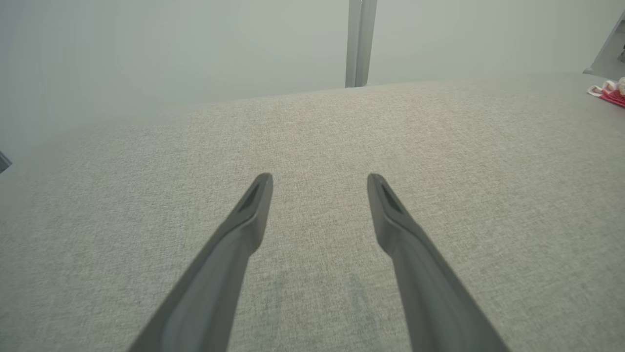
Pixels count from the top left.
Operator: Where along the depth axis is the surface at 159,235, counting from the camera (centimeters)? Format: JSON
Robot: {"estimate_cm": 17.1}
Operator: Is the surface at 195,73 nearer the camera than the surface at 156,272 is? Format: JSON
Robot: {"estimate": false}
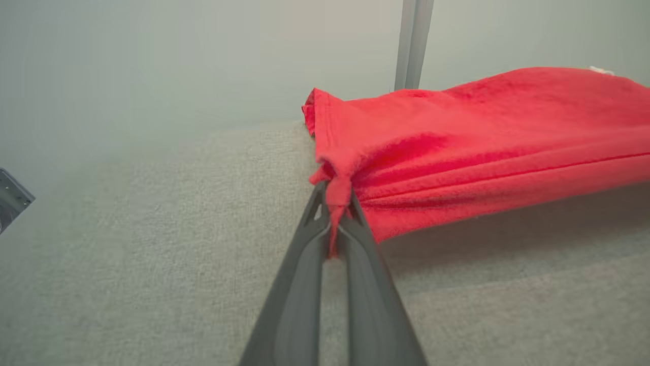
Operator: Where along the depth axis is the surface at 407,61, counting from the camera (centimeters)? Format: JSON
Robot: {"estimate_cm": 60.0}
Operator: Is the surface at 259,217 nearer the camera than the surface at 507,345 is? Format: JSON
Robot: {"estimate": false}
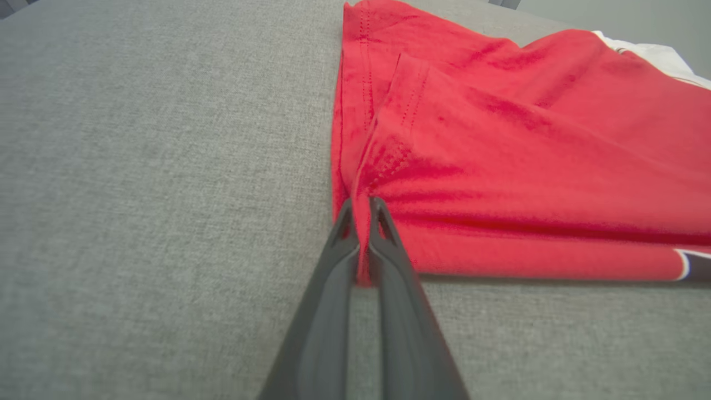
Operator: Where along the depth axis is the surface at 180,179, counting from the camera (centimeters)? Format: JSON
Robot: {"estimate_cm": 11.4}
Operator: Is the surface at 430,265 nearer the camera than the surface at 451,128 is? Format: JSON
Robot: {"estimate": true}
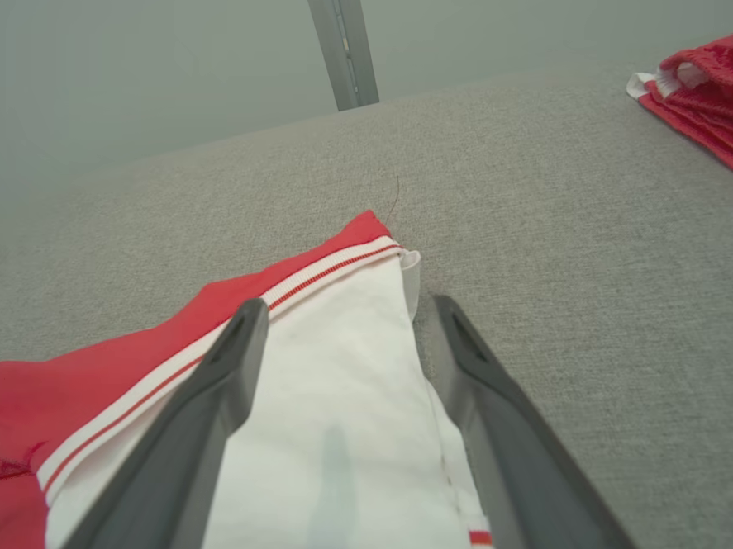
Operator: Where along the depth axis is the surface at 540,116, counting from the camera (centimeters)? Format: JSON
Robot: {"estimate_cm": 29.6}
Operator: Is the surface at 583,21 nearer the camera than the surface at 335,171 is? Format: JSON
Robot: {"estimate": false}
